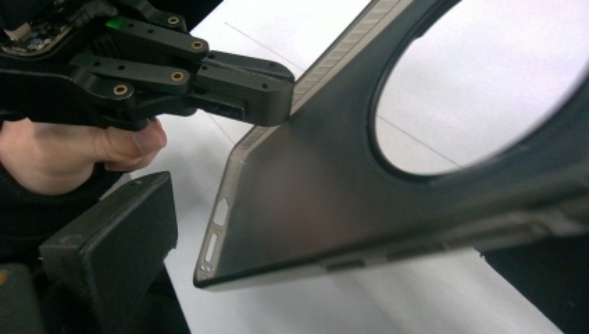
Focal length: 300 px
Tell me how far into the scene the point at [70, 117] sits, measured from the camera. Measure in cm. 12.7 centimeters
How much distance separates the camera from the point at [138, 132] (cm)? 14.5 centimeters
I'd like to know the distance between the point at [118, 118] and the point at [122, 46]. Measure in cm. 4.2 centimeters
